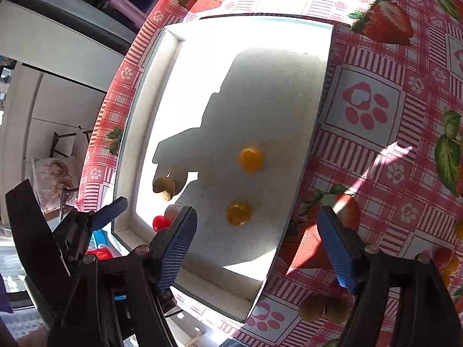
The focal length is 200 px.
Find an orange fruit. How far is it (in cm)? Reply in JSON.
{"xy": [251, 156], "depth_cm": 17.4}
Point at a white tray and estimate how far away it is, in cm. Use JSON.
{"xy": [227, 84], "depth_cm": 20.4}
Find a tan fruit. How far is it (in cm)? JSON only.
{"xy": [311, 308], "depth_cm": 14.6}
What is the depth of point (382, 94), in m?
0.161
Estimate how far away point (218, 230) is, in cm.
19.5
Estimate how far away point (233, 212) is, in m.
0.174
